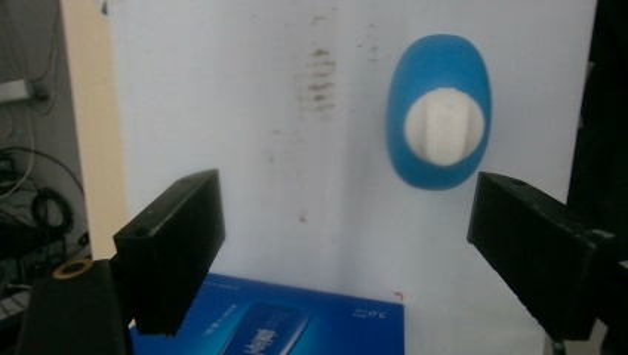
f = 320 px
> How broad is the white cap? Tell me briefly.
Best guess: 33 mm.
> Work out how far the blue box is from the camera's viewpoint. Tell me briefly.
Around 317 mm.
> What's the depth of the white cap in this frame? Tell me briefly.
Depth: 133 mm.
